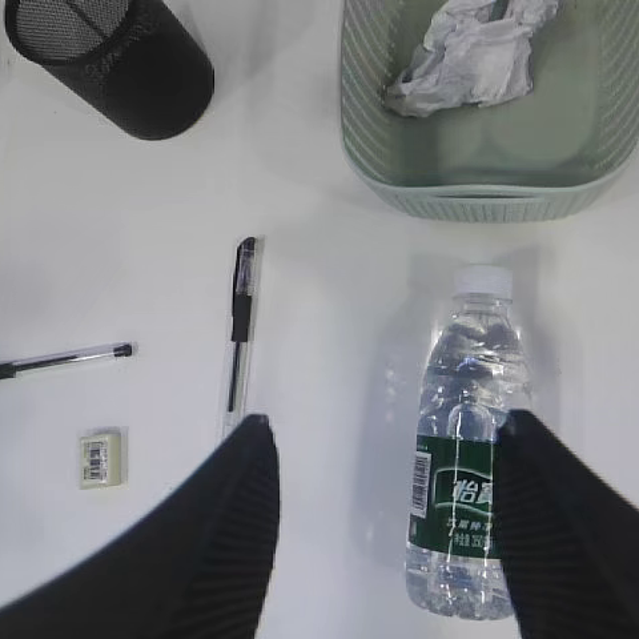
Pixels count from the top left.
**Question:** With the gripper held still, toward which side of the image should the small white barcoded block at pixel (99, 449) be moved to come in line with it?
**Answer:** Right

**Question:** Compared to the barcode label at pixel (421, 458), is the small white barcoded block at pixel (99, 449) more to the left or to the right in this photo?
**Answer:** Left

**Question:** left or right: which way does the bottle cap at pixel (474, 280) go to reach the small white barcoded block at pixel (99, 449)?
**Answer:** Left

**Question:** If the goal is to widen the gap to the small white barcoded block at pixel (99, 449), should the gripper travel up or down in the image?
**Answer:** Up

